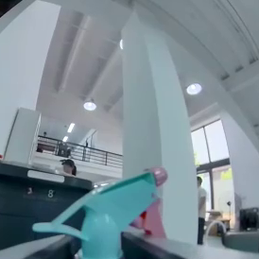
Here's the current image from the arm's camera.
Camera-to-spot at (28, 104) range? 1.83 m, roughly.
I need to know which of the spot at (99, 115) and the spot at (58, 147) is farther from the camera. Looks like the spot at (99, 115).
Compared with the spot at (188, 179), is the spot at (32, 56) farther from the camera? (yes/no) Yes
